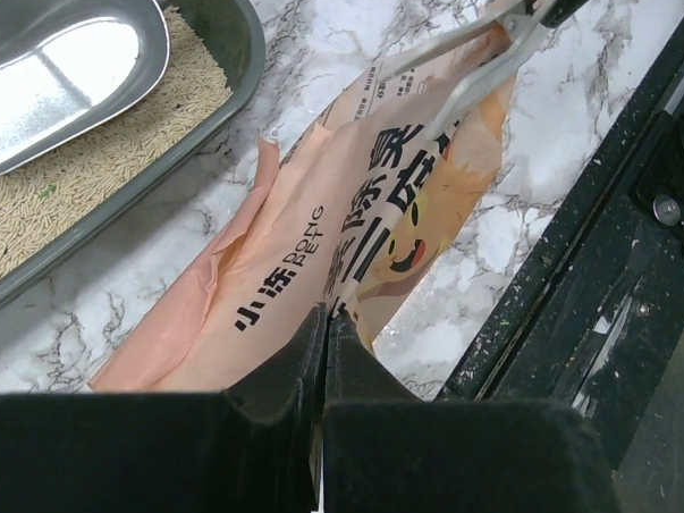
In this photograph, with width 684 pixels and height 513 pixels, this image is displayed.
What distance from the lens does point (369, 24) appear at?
0.365m

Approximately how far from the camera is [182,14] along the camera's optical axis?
31.9cm

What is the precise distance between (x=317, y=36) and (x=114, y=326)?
26.0 centimetres

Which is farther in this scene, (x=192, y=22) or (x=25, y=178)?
(x=192, y=22)

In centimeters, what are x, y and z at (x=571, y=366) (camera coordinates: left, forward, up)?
(-18.7, 35.5, -8.9)

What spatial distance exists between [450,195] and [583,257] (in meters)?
0.201

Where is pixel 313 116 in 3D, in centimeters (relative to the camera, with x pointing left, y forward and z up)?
(2.1, 33.8, 10.6)

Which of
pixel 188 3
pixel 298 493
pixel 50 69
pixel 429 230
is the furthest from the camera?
pixel 188 3

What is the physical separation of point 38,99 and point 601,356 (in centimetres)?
43.9

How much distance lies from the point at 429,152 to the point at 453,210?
3.95 inches

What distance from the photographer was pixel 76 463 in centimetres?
3.1

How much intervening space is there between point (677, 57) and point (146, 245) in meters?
0.535

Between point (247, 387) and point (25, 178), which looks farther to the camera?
point (25, 178)

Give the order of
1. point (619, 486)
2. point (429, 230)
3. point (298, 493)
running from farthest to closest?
point (619, 486) → point (429, 230) → point (298, 493)

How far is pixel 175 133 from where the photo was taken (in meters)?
0.301

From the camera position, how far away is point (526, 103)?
390mm

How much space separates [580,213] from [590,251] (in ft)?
0.111

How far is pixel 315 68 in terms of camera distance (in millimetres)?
345

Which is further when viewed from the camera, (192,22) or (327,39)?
(327,39)

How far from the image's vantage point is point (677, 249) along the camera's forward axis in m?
0.399

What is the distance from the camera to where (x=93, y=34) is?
274 mm

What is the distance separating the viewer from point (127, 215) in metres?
0.293

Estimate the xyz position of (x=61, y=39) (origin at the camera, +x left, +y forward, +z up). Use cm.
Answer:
(16.8, 26.8, 13.0)
